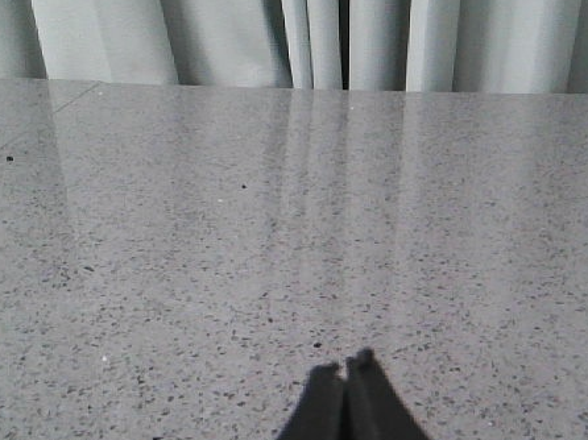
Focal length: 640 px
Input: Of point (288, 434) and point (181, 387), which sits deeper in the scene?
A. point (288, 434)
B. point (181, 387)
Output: B. point (181, 387)
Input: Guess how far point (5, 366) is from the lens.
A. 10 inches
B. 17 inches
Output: A. 10 inches
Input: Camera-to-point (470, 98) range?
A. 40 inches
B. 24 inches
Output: B. 24 inches
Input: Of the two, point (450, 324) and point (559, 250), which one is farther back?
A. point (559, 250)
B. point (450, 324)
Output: A. point (559, 250)
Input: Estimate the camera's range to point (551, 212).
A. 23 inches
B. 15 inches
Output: B. 15 inches
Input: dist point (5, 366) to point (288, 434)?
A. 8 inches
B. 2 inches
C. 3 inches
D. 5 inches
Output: A. 8 inches
